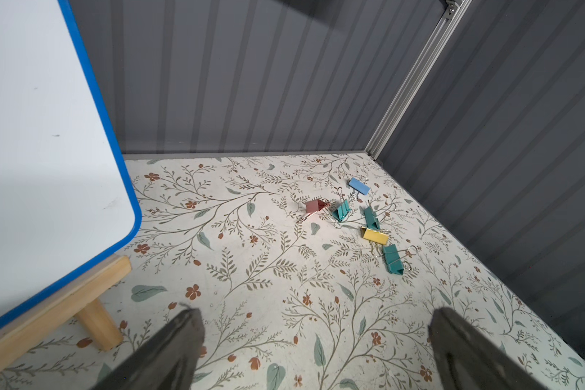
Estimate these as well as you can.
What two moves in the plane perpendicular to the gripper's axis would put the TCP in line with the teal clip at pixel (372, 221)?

122 millimetres right, 207 millimetres down

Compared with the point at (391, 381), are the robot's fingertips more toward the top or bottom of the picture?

top

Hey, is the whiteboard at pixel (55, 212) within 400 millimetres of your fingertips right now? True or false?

true

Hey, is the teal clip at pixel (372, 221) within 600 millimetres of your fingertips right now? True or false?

true

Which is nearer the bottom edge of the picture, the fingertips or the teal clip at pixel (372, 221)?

the fingertips

